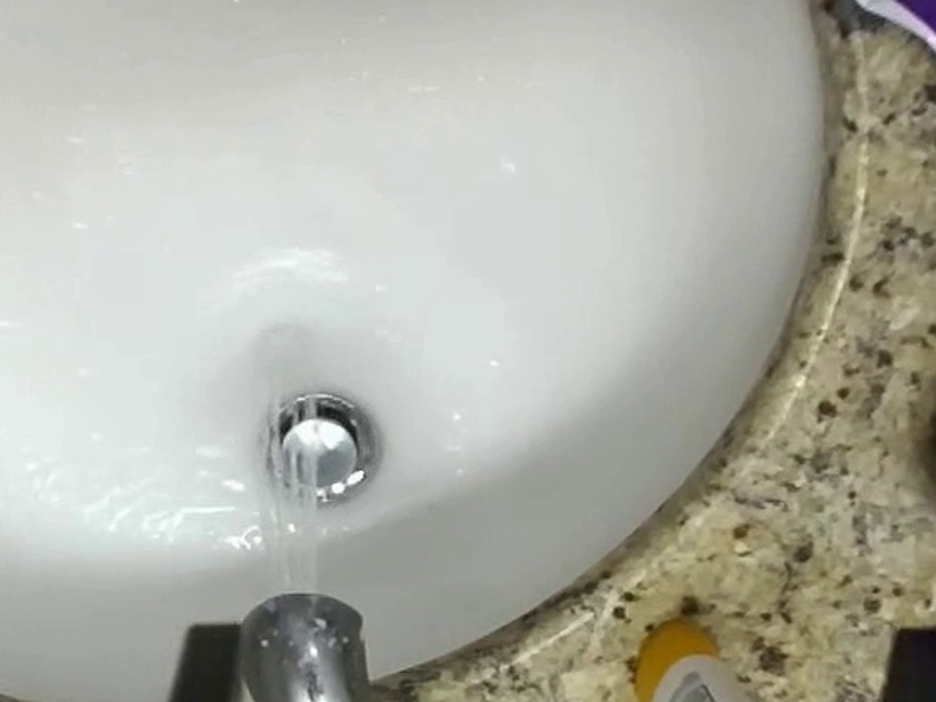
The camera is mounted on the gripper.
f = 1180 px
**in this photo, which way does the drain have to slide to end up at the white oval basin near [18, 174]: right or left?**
left

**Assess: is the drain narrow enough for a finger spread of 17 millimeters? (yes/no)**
no

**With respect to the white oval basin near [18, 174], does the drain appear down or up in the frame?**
down

